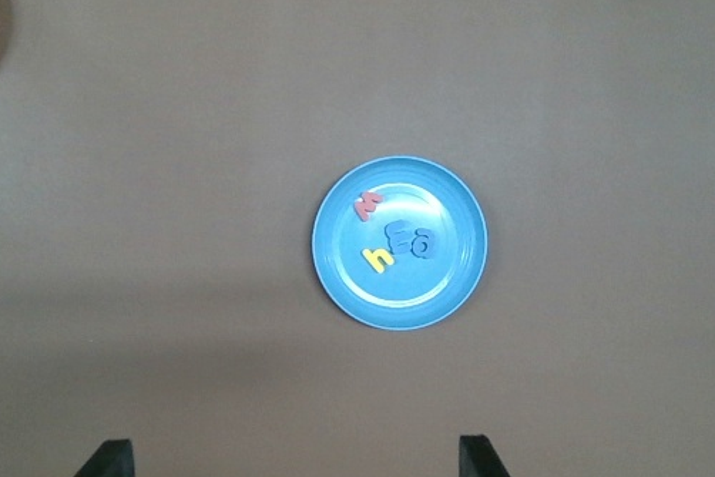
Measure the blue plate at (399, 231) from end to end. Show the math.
True span: about 19.7 cm
Edges: (399, 155), (399, 329)
Apparent span = 329 - 155 = 174 px
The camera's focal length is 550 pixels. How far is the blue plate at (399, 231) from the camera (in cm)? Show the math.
Distance from the camera = focal length * true span / apparent span = 550 * 19.7 / 174 = 62.3 cm
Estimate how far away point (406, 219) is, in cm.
64.0
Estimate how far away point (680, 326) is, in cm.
65.4
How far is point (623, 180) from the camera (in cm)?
64.3
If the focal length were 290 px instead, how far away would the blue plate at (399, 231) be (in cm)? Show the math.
Distance from the camera = focal length * true span / apparent span = 290 * 19.7 / 174 = 32.8 cm
